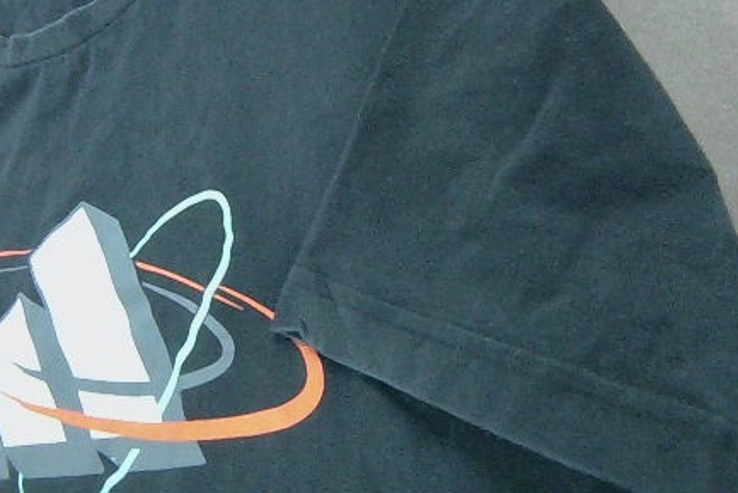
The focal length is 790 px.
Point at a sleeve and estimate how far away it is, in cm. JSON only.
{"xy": [520, 255], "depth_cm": 23.7}
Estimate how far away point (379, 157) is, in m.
0.275
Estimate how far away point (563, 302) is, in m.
0.224
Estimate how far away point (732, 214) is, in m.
0.229
